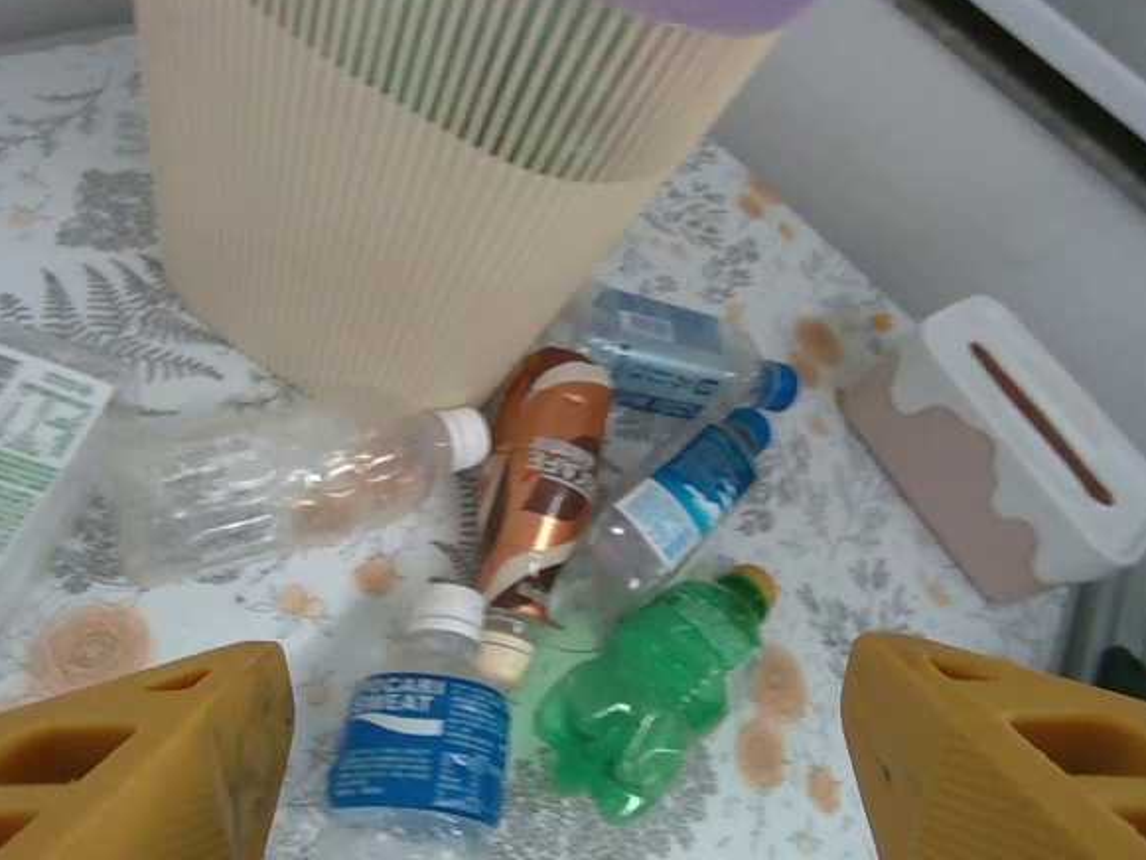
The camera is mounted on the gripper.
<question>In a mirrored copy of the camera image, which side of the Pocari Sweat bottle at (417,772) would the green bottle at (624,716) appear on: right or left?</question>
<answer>left</answer>
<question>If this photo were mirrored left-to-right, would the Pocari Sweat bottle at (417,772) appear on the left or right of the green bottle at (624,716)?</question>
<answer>right</answer>
